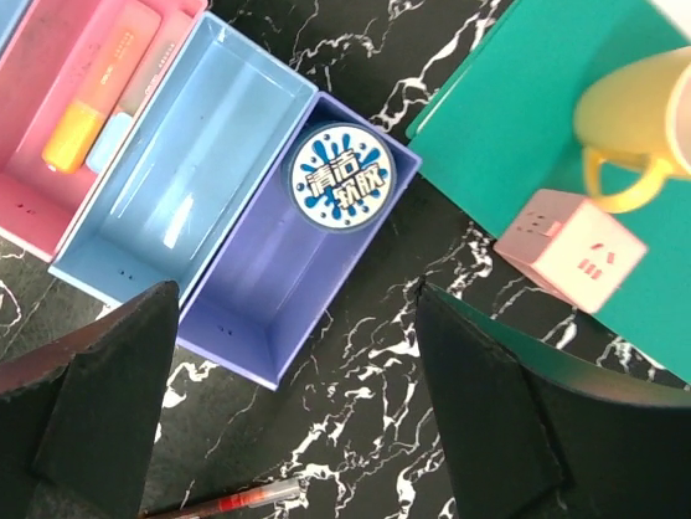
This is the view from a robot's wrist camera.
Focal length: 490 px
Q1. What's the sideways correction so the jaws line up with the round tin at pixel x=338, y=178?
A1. 1.0 inches right

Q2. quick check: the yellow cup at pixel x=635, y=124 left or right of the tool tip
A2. Right

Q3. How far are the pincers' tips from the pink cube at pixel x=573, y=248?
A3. Approx. 9.8 inches

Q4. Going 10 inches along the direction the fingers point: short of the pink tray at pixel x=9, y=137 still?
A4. No

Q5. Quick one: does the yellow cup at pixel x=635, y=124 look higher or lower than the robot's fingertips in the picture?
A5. Higher

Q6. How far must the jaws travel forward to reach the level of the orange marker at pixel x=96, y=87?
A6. Approx. 7.3 inches

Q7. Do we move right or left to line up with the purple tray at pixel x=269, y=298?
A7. Left

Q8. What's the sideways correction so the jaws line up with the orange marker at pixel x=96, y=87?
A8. 4.9 inches left

